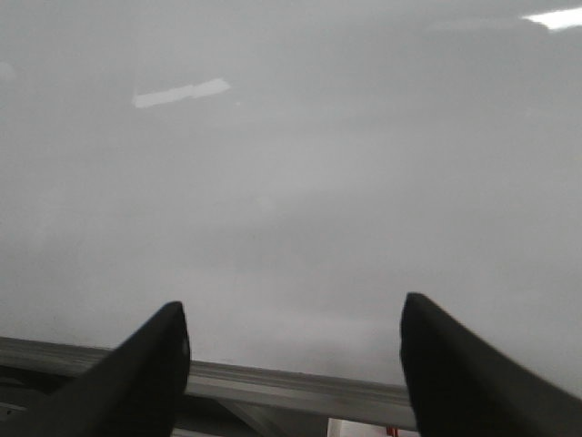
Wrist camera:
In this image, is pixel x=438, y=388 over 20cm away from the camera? no
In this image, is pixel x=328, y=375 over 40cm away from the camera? no
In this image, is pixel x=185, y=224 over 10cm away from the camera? yes
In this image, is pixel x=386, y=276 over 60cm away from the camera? no
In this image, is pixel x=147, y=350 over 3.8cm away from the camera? yes
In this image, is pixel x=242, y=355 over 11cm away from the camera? yes
